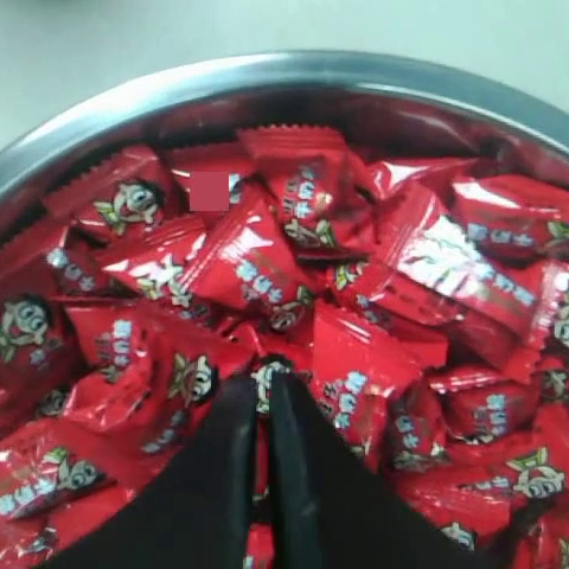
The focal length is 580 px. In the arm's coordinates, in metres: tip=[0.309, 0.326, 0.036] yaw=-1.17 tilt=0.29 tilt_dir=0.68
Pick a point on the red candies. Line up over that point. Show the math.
Red candies: at (245, 267)
Going straight down, the gripper lands at: (270, 382)
Offset right in the picture ≈ -0.007 m
Offset up in the picture ≈ 0.028 m
Picture right, in the arm's axes = (cos(yaw), sin(yaw)) = (cos(-1.17), sin(-1.17)) = (0.390, -0.921)
Picture up, in the arm's axes = (-sin(yaw), cos(yaw)) = (0.921, 0.390)
Move = offset right * picture right + offset up * picture up = -0.007 * (0.390, -0.921) + 0.028 * (0.921, 0.390) = (0.023, 0.017) m
Goal = tip + move = (0.309, 0.326) + (0.023, 0.017) = (0.332, 0.343) m
Length of the move = sqrt(0.023^2 + 0.017^2) = 0.029 m
Already lined up (within 0.02 m)? 0.029 >= 0.02, so no
